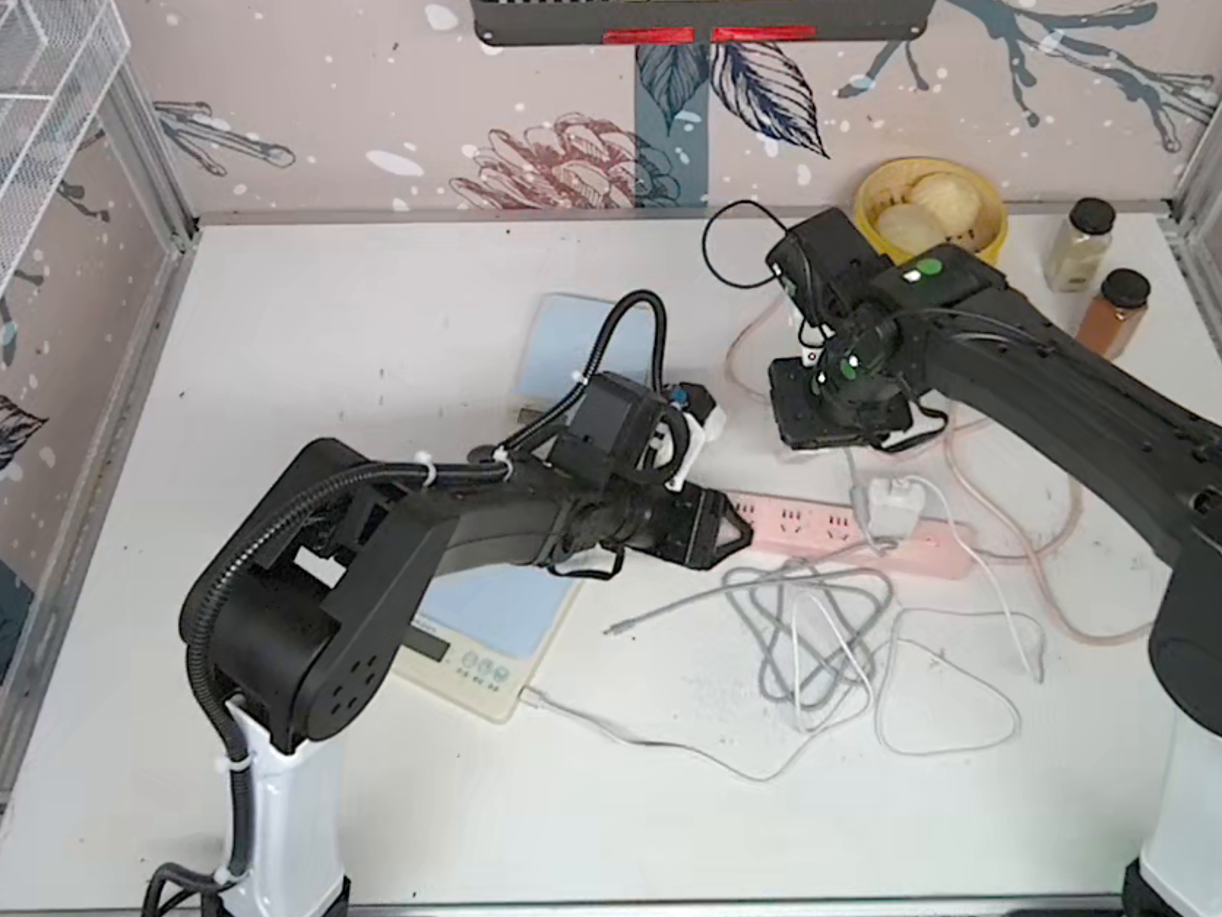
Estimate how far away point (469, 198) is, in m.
1.270
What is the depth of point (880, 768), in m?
0.854
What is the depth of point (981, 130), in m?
1.230
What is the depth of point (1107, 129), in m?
1.227
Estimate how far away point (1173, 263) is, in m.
1.198
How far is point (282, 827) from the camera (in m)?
0.577
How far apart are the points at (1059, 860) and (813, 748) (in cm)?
19.5
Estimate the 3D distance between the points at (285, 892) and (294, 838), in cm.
4.0
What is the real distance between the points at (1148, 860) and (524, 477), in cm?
46.4
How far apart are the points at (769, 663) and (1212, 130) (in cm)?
78.2
